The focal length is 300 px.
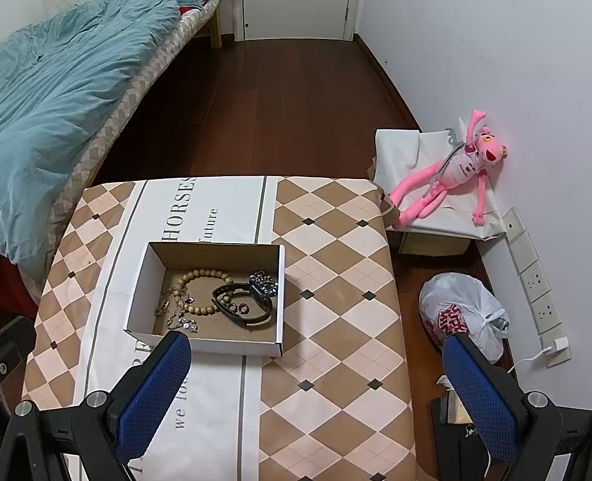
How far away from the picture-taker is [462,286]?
2.426ft

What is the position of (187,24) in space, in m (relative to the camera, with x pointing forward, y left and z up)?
(1.114, 0.535, 1.026)

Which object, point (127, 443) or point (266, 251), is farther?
point (266, 251)

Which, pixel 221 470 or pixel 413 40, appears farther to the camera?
pixel 413 40

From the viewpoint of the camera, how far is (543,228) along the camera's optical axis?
55.9 centimetres

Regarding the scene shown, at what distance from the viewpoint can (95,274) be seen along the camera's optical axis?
403mm

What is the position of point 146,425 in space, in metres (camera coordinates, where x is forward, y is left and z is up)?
(0.070, 0.045, -0.054)

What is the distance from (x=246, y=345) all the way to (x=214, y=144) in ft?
3.702

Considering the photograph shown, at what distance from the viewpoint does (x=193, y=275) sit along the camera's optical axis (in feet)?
1.310

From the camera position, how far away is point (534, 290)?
1.937 ft

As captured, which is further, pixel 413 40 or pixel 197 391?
pixel 413 40

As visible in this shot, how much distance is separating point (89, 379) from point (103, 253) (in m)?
0.200

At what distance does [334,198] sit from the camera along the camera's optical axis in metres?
0.489

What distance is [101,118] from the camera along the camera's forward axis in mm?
605

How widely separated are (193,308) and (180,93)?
5.146 feet

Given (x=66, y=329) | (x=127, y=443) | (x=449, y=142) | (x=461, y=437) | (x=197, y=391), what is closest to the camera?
(x=127, y=443)

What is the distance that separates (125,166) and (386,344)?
1291mm

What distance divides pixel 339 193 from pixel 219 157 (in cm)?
85.1

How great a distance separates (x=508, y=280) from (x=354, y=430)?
67.7 centimetres

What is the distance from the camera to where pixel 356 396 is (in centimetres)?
32.1

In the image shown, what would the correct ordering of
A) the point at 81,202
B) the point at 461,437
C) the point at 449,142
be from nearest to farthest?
the point at 81,202, the point at 461,437, the point at 449,142

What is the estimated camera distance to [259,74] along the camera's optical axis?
164.1 cm

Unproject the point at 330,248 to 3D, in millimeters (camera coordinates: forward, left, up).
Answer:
(436, -49, -12)
